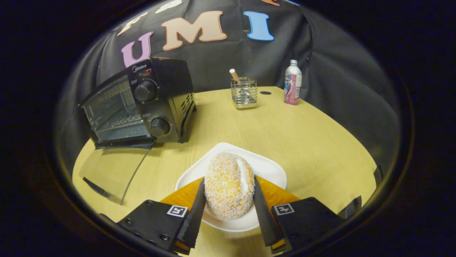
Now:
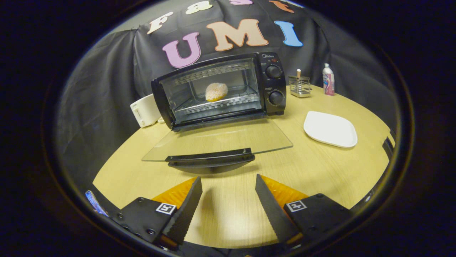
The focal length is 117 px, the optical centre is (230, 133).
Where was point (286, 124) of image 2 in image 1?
[175, 161]
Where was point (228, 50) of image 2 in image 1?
[177, 49]
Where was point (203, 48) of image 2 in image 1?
[153, 48]
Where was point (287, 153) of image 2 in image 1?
hidden
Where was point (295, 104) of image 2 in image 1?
[221, 122]
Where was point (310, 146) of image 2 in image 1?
hidden
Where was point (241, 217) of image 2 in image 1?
out of view
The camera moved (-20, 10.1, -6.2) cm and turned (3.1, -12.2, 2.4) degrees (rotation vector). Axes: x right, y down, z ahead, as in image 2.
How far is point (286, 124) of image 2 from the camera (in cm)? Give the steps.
Same point in image 1: (175, 161)
Lens distortion: too large to triangulate
Estimated depth: about 27.1 cm
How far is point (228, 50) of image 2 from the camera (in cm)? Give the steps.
Same point in image 1: (177, 49)
Lens distortion: too large to triangulate
Estimated depth: about 54.8 cm
